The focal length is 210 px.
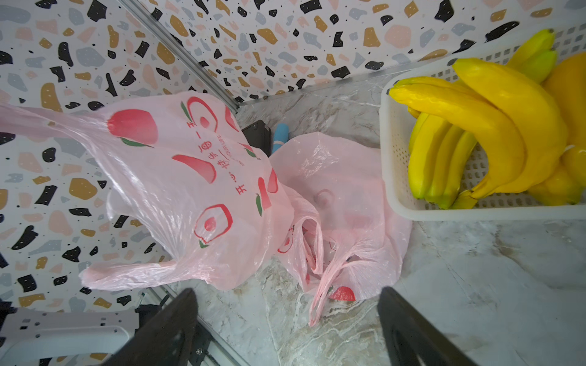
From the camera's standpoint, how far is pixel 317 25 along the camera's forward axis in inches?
21.10

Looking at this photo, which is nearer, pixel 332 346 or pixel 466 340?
pixel 466 340

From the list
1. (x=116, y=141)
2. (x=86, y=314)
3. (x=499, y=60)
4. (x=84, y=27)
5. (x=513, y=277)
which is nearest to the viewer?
(x=116, y=141)

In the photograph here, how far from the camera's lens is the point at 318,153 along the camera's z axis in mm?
536

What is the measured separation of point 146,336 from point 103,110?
0.814ft

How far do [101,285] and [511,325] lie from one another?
49.6 centimetres

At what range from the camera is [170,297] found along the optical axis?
0.655 meters

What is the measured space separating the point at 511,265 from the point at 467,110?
0.703ft

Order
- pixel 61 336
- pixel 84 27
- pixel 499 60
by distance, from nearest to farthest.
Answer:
pixel 499 60 → pixel 61 336 → pixel 84 27

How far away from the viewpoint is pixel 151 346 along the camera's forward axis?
65 millimetres

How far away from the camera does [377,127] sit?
48.9 centimetres

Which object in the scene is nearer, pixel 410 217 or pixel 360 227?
pixel 410 217

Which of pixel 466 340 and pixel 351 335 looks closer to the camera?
pixel 466 340

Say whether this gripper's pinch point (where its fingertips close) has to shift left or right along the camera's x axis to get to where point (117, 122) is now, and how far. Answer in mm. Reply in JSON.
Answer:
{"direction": "left", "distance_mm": 186}

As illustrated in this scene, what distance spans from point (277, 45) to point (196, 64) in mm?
376

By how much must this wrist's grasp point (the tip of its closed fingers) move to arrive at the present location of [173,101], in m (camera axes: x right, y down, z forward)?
(-0.157, -0.152, 0.182)

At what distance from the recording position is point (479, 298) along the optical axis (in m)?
0.287

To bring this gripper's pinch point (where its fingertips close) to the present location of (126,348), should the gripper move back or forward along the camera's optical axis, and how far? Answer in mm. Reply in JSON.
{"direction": "back", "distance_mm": 33}

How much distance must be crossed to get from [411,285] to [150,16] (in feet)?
3.279

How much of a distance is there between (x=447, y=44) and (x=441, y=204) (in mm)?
373

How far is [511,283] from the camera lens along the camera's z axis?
276 mm

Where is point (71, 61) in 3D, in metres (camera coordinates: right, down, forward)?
(-0.609, -0.314, 0.574)

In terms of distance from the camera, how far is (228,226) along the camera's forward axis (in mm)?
265

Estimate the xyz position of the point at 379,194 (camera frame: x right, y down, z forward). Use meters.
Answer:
(0.179, 0.023, 0.403)

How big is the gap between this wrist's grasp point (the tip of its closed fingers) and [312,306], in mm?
327

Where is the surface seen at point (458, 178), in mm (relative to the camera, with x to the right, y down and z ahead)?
(272, -5, 328)

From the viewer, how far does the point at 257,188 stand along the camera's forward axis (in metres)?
0.308
